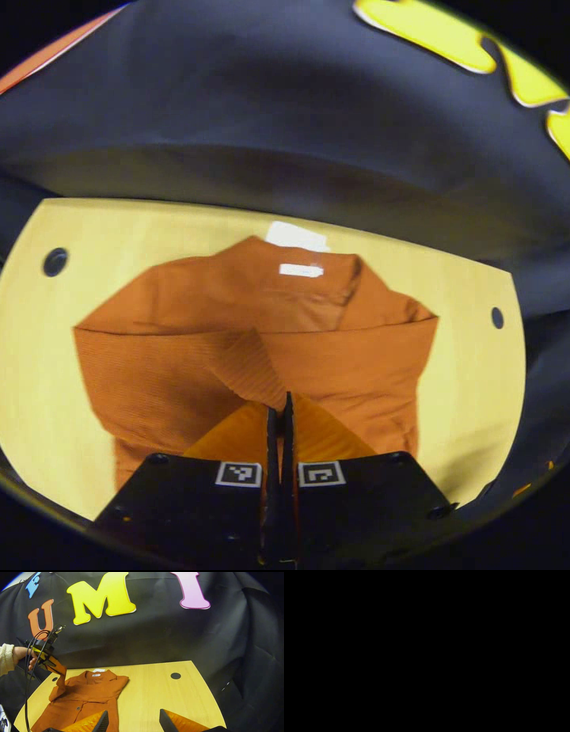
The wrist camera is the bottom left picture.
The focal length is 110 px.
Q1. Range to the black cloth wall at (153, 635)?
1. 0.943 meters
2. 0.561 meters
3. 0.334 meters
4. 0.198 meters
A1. 2. 0.561 meters

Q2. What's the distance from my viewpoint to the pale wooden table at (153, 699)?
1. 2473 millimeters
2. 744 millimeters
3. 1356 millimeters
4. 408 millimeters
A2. 4. 408 millimeters

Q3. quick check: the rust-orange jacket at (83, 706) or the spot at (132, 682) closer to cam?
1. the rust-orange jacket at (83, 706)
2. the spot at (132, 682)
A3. 1. the rust-orange jacket at (83, 706)

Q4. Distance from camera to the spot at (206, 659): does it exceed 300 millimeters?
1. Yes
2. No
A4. 1. Yes

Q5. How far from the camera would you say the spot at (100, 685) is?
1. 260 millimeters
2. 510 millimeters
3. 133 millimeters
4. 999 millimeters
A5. 2. 510 millimeters

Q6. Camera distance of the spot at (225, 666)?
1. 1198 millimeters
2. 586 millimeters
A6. 2. 586 millimeters

